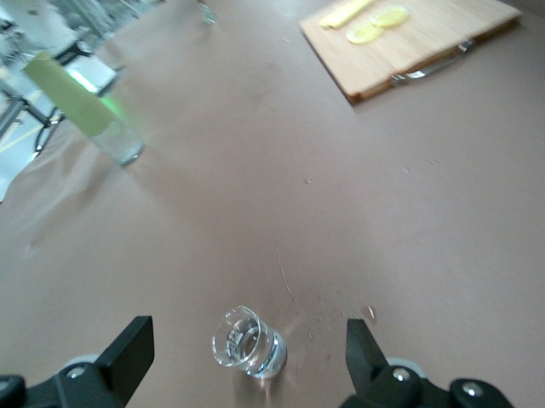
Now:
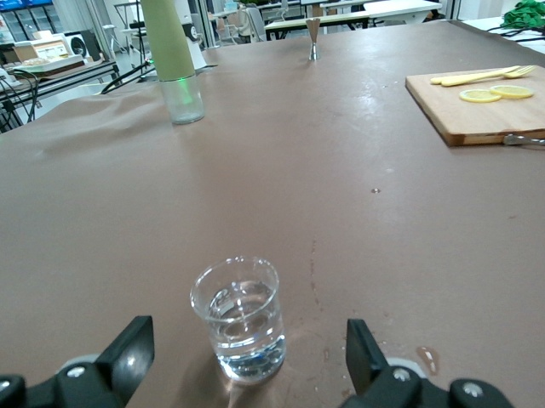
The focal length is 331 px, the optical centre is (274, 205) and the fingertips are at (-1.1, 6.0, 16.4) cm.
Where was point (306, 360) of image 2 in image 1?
[300, 346]
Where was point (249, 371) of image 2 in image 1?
[270, 370]
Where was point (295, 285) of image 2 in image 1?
[275, 292]
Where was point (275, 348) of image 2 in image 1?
[279, 348]
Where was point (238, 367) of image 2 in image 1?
[263, 371]
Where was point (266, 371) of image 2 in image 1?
[279, 364]
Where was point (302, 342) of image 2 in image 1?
[294, 334]
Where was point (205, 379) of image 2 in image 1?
[246, 384]
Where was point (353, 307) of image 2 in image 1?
[318, 295]
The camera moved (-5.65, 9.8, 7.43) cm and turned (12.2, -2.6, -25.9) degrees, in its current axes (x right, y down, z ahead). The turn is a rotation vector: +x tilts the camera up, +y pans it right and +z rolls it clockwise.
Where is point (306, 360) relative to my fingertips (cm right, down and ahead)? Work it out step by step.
Match in image 1: (300, 346)
Lens distortion: small
Corrected for the turn = (300, 346) rotated by (-12.2, 2.6, 25.9) degrees = (229, 437)
Shift in x = 229 - 306 = -77 px
Pixels from centre = 229 - 274 = -45 px
Depth = (focal length · move right - pixels from centre · move ahead) / shift = (331 · (-5.65) - (-45) · 7.43) / (-77) = (-1870.15 - (-334.35)) / (-77) = -1535.8 / (-77) = 19.9 cm
Right of the camera = (x - centre x) · depth / focal length = (306 - 274) · 19.9 / 331 = 1.9 cm
Down from the camera = (y - centre y) · depth / focal length = (360 - 205) · 19.9 / 331 = 9.3 cm
From the fingertips = (right, down, depth) - fingertips = (1.9, 9.3, 19.9) - (-1.1, 6.0, 16.4) = (3.0, 3.3, 3.5) cm
Between the fingers? no
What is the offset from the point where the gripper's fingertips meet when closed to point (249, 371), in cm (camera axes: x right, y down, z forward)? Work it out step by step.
Match in image 1: (270, 370)
Lens distortion: small
Corrected for the turn = (270, 370) rotated by (-12.2, 2.6, 25.9) degrees = (187, 448)
Shift in y = 448 - 371 = 77 px
Pixels from centre = 448 - 205 = 243 px
Depth = (focal length · move down - pixels from centre · move ahead) / shift = (331 · 9.8 - 243 · 7.43) / 77 = (3243.8 - 1805.49) / 77 = 1438.31 / 77 = 18.7 cm
Right of the camera ≈ -1.5 cm
Down from the camera ≈ 9.6 cm
From the fingertips = (right, down, depth) - fingertips = (-1.5, 9.6, 18.7) - (-1.1, 6.0, 16.4) = (-0.4, 3.6, 2.3) cm
Between the fingers? no
